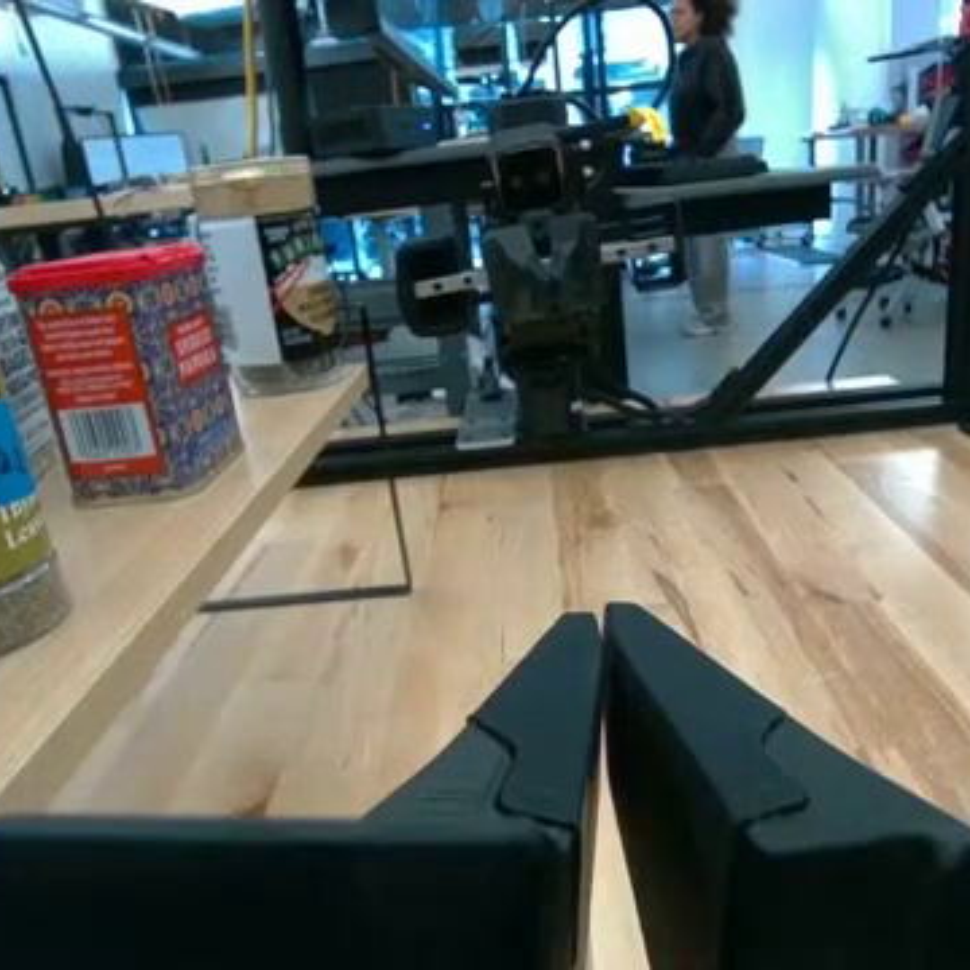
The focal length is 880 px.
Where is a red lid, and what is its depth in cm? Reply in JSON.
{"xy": [119, 268], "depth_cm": 28.9}
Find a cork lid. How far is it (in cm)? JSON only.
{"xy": [262, 187], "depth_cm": 43.4}
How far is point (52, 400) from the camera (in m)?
0.297
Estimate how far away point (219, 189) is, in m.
0.423
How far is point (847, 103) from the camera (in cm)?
476.8
